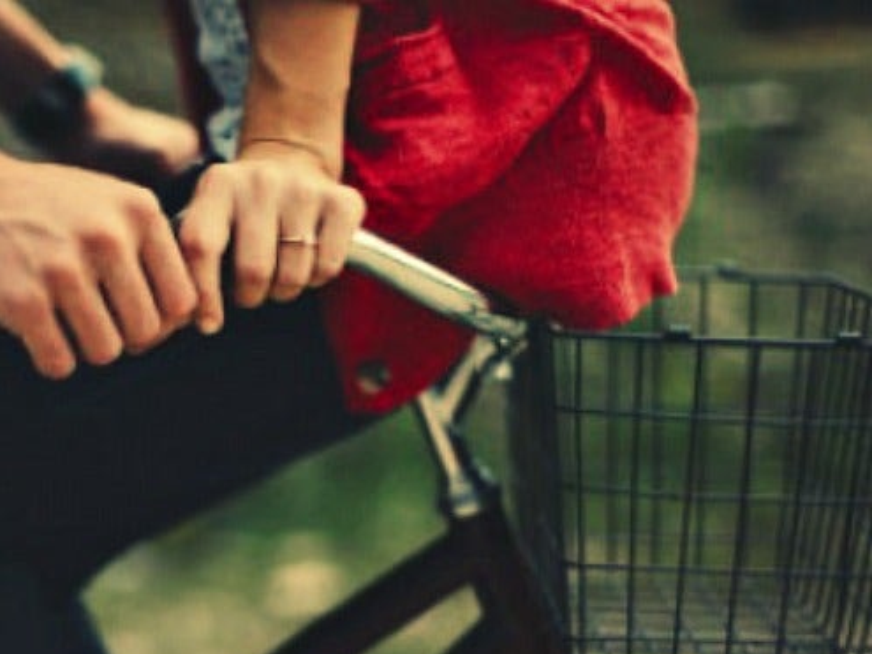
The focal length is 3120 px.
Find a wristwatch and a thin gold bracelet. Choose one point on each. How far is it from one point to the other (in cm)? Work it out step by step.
Wristwatch: pixel (59, 101), depth: about 200.7 cm
Thin gold bracelet: pixel (296, 145), depth: about 153.9 cm
Offset across the image: about 14.6 cm
Depth offset = 200.7 - 153.9 = 46.8 cm
Total distance = sqrt(offset across the image^2 + depth offset^2) = sqrt(14.6^2 + 46.8^2) = 49.0 cm
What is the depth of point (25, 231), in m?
1.463
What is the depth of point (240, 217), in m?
1.495
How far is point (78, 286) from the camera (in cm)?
146.2
